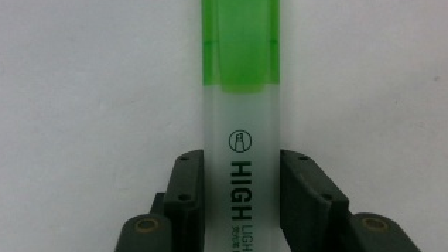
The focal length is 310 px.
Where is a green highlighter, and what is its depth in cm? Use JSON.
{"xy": [239, 6], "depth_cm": 8.4}
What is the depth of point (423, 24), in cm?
11.1
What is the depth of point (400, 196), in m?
0.121
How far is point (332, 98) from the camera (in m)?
0.116
